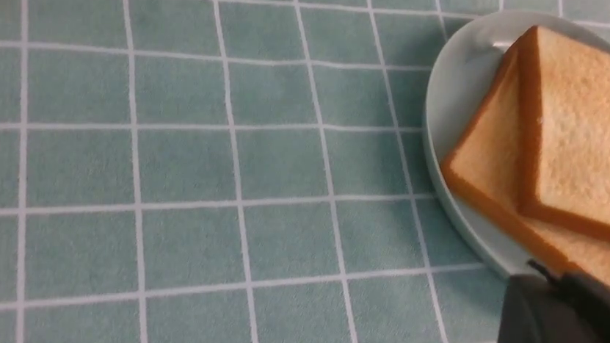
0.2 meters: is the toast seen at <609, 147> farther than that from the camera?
yes

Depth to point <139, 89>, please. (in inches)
Approximately 12.5 inches.

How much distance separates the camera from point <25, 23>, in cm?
Looks like 30.7 centimeters.

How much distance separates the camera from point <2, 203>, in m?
Roughly 0.274 meters.

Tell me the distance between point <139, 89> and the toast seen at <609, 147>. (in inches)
I'd say 10.1 inches.

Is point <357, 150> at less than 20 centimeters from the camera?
no

